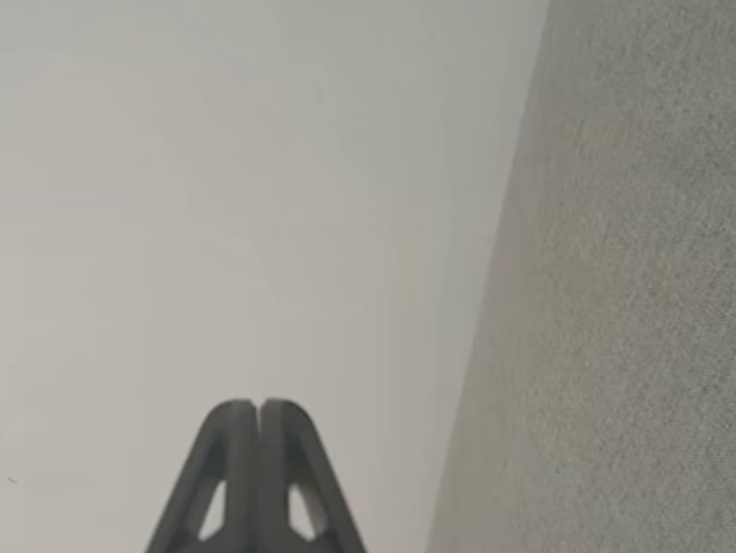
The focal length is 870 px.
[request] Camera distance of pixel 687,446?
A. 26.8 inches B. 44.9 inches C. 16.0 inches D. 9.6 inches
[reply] D.
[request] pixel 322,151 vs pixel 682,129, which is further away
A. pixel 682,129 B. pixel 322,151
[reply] B.
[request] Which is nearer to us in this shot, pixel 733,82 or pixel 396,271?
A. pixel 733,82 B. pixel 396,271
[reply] A.
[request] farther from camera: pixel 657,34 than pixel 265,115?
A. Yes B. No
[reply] B.
